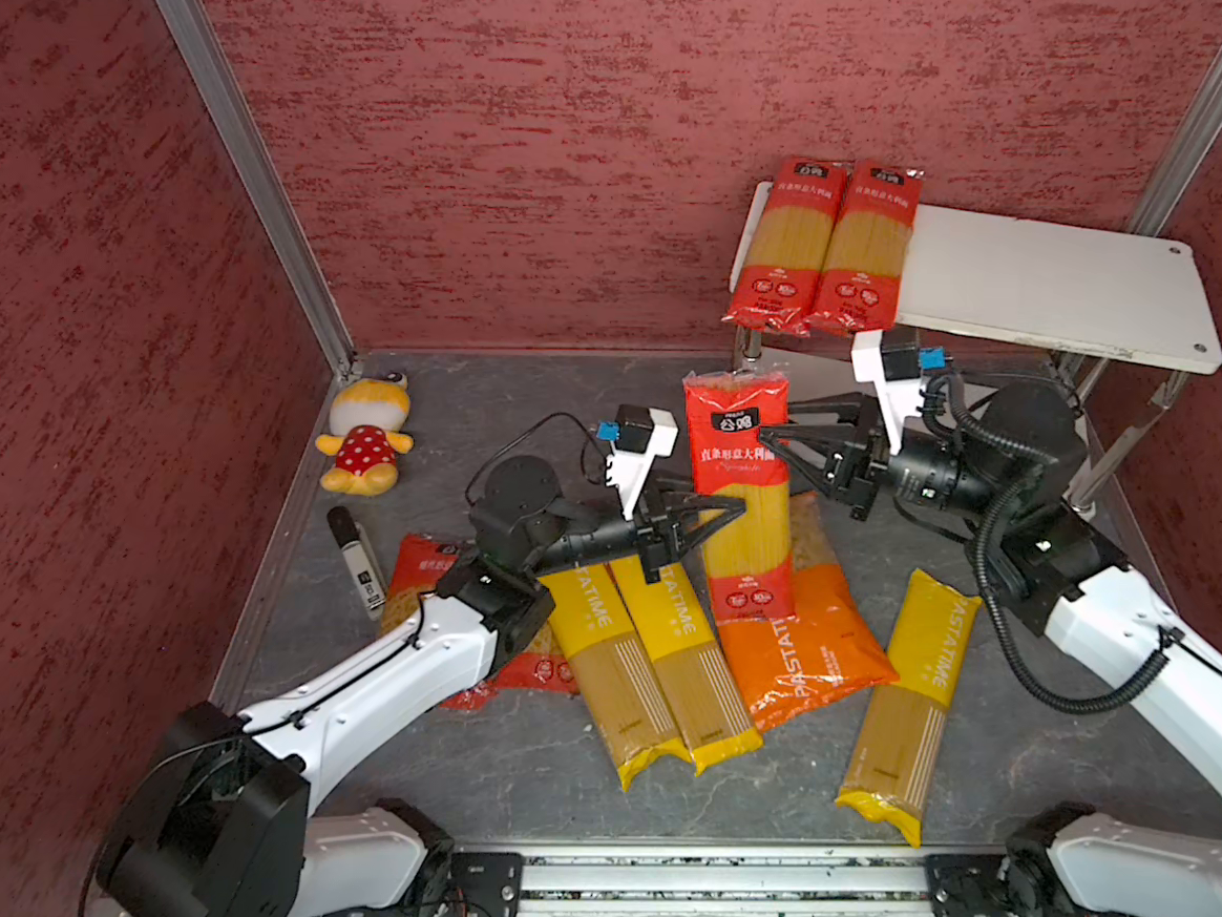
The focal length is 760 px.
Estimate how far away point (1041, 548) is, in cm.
54.8
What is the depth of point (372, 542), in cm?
100.5
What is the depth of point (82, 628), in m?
0.723
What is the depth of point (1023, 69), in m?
0.904
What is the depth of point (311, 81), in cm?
92.1
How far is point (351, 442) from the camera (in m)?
1.043
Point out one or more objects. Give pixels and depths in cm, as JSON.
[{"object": "red macaroni bag", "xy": [541, 666], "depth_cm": 87.0}, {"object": "white two-tier metal shelf", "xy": [1069, 294], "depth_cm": 132.7}, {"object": "yellow plush toy red dress", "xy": [366, 439], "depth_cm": 104.4}, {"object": "orange macaroni bag", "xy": [824, 649], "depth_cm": 88.2}]
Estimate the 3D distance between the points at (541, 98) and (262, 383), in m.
0.539
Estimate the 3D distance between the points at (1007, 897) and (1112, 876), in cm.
18.4
